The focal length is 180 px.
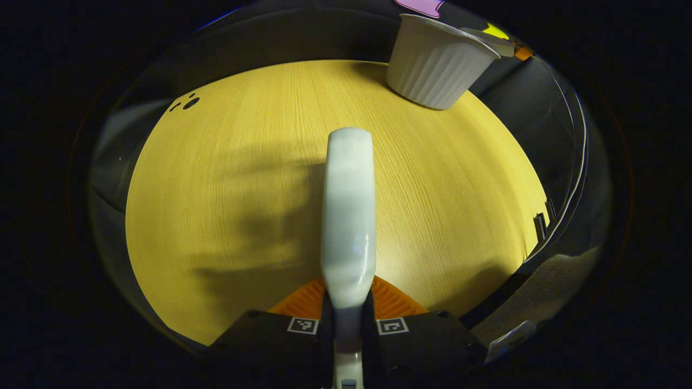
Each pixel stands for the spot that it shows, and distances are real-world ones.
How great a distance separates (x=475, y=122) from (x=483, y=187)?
0.736 feet

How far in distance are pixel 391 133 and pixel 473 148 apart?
0.189 meters

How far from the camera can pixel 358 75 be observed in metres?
0.296

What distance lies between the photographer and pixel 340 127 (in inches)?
9.10

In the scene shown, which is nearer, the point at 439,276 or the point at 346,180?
the point at 346,180

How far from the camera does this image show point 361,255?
0.090 m

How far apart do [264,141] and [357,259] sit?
209 mm

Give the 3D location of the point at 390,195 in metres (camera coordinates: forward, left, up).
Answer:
(0.205, -0.054, 0.002)

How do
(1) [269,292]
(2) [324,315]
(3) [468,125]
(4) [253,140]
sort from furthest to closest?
(3) [468,125] → (4) [253,140] → (1) [269,292] → (2) [324,315]

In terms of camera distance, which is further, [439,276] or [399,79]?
[399,79]

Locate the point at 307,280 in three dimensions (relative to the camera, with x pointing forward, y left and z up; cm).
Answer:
(15.8, 4.0, -9.8)

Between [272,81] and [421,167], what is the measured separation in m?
0.349

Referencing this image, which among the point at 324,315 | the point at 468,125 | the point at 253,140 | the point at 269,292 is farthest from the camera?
the point at 468,125

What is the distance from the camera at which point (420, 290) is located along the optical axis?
0.554ft

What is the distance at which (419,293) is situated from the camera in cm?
16.8

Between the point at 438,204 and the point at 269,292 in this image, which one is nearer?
the point at 269,292

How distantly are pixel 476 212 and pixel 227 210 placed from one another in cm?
34.6

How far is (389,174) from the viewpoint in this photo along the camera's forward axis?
215 mm

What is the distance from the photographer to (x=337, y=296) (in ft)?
0.290

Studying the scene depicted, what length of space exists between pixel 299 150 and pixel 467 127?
14.11 inches

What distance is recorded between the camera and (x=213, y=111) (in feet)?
0.721

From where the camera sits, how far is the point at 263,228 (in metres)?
0.170

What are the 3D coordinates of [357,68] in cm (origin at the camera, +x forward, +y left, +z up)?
(30.7, -2.8, 35.4)
